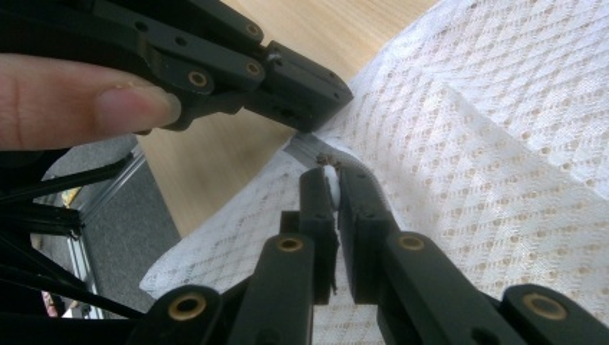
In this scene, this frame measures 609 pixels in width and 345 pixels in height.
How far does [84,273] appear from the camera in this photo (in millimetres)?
1073

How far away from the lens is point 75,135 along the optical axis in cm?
7.1

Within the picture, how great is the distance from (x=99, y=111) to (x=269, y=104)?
0.189 ft

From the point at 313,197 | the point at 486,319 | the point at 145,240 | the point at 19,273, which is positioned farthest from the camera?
the point at 145,240

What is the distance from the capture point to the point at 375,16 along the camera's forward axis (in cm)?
15.3

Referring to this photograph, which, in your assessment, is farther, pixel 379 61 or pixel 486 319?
pixel 379 61

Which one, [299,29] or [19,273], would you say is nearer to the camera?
[299,29]

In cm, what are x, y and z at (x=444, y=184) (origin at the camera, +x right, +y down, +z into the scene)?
(5.2, 0.5, 11.6)

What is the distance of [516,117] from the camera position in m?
0.111

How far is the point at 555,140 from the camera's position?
0.104 meters

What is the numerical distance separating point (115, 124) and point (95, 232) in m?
1.287

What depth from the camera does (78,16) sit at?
64 millimetres

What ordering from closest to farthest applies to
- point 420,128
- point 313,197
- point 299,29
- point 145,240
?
point 313,197 < point 420,128 < point 299,29 < point 145,240

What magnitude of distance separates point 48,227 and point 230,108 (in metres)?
1.280

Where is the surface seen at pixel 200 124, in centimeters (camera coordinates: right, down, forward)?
(-6.0, -2.8, 18.0)

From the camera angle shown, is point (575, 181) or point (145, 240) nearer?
point (575, 181)

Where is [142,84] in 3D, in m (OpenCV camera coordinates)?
(-0.039, -0.021, 0.076)

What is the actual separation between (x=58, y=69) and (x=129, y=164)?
119.4 centimetres

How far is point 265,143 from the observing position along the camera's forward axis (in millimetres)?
157

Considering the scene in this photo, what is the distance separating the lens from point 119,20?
7.5 centimetres

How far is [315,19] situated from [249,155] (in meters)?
0.083

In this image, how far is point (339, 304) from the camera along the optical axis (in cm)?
11.6
